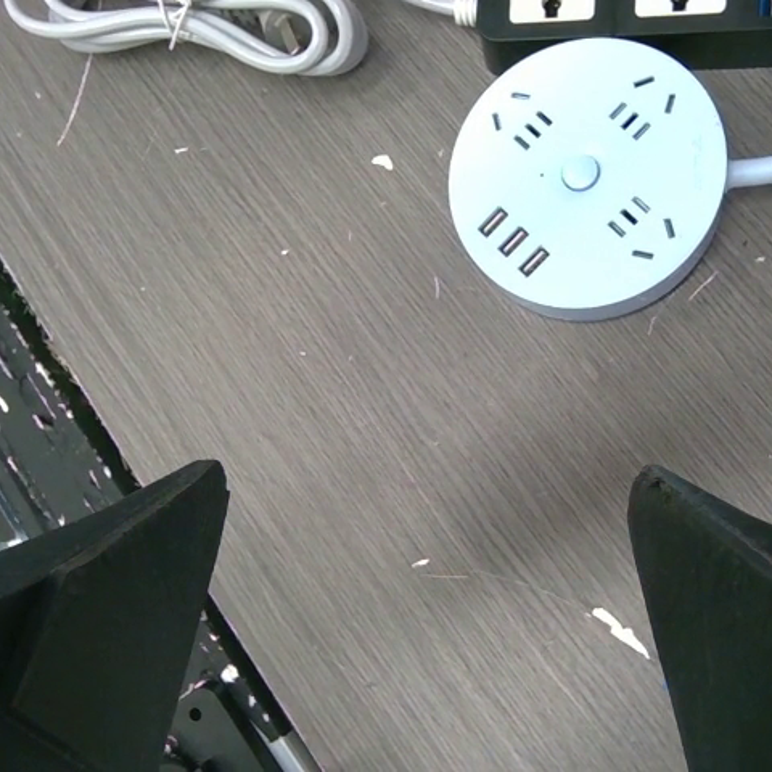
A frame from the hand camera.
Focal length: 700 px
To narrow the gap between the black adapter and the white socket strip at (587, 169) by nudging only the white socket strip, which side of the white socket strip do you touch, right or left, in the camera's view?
Left
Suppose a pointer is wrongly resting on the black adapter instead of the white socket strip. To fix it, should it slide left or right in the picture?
Left
